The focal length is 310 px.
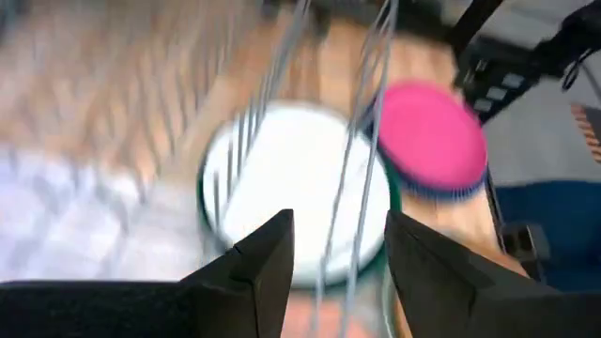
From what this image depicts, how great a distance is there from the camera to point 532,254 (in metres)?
0.40

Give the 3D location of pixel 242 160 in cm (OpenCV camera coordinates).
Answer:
(-7.5, -1.5, 37.7)

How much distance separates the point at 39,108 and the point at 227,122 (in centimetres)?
22.1

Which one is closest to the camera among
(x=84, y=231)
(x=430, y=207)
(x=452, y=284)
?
(x=452, y=284)

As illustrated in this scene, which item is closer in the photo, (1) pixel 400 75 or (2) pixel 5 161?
(2) pixel 5 161

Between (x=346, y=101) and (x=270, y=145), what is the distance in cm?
16.4

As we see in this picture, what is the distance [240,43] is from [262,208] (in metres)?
0.29

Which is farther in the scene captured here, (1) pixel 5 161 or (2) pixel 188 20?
(2) pixel 188 20

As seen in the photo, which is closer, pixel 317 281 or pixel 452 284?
pixel 452 284

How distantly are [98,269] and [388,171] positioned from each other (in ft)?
1.18

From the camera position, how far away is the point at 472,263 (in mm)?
67

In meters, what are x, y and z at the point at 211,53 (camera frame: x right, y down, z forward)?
(-0.141, -0.184, 0.466)

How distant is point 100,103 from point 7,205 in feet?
0.49

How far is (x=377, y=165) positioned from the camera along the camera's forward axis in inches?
16.04

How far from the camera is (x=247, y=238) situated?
8.0 centimetres

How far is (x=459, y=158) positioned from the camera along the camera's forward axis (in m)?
0.47

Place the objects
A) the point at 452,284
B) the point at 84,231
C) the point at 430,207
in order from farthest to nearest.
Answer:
the point at 430,207 → the point at 84,231 → the point at 452,284

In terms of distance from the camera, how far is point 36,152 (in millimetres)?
338

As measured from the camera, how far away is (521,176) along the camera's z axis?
148.5 cm

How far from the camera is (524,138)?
1614mm

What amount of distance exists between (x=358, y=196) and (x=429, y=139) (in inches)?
7.14

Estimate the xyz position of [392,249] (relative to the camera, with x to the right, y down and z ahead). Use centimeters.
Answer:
(2.8, 2.4, 9.5)

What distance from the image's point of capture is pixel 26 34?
400 millimetres
